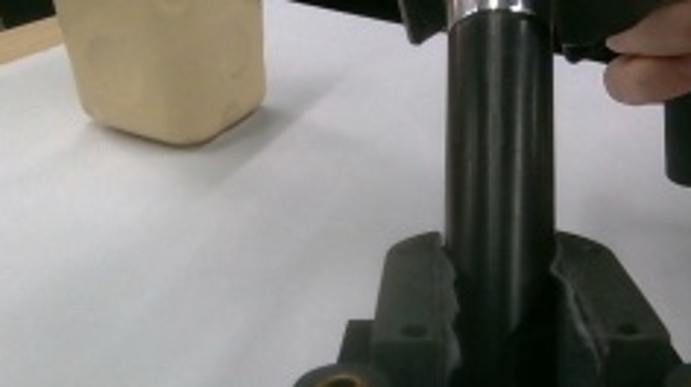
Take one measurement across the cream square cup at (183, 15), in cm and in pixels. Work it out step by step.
Physical span ≈ 9.7 cm
Opposite edges: (59, 25), (260, 10)
Apparent span = √((260 - 59)² + (25 - 10)²) = 202 px
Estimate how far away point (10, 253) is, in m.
0.258
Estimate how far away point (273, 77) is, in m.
0.429
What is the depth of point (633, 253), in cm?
30.4
